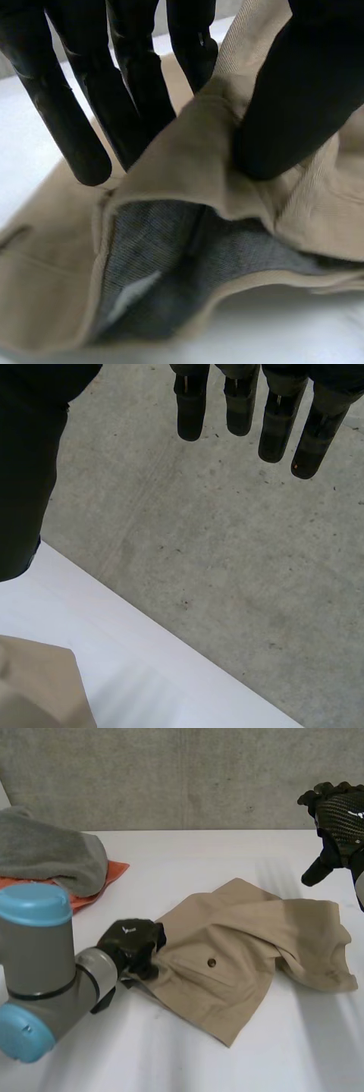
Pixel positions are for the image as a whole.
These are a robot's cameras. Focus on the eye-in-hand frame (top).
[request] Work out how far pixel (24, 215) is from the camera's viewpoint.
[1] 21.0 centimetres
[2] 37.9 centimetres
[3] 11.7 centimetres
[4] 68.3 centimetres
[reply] [1] 21.0 centimetres
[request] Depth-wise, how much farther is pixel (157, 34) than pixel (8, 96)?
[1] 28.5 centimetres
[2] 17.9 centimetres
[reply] [1] 28.5 centimetres
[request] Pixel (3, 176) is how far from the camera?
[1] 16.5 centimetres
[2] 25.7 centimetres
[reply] [2] 25.7 centimetres
